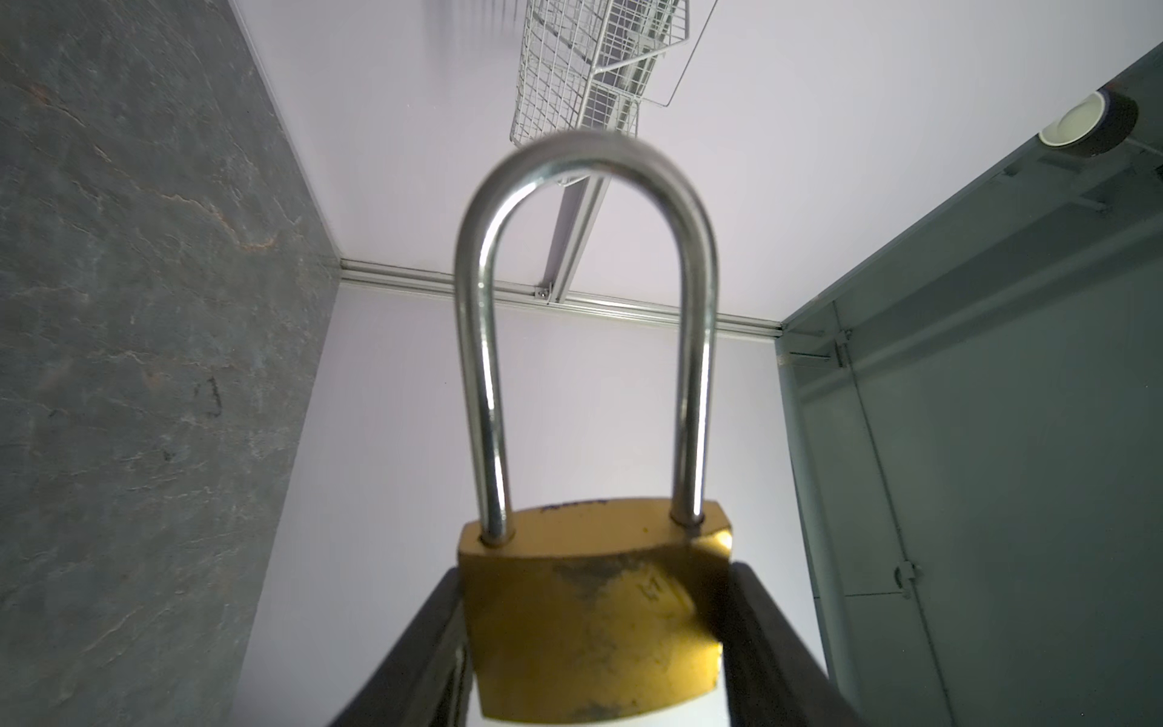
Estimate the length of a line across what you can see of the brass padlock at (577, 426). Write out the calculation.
True size: about 4.7 cm
Opposite edges: (470, 428), (706, 425)
Apparent size = sqrt((706 - 470)^2 + (428 - 425)^2) = 236 px
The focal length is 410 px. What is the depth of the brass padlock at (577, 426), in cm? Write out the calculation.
Depth = focal length * true size / apparent size = 410 * 4.7 / 236 = 8.2 cm
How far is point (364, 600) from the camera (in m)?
0.598
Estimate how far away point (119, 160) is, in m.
0.272
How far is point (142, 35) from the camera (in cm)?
28.0
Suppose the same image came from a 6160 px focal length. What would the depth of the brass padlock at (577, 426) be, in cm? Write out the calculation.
Depth = focal length * true size / apparent size = 6160 * 4.7 / 236 = 122.7 cm
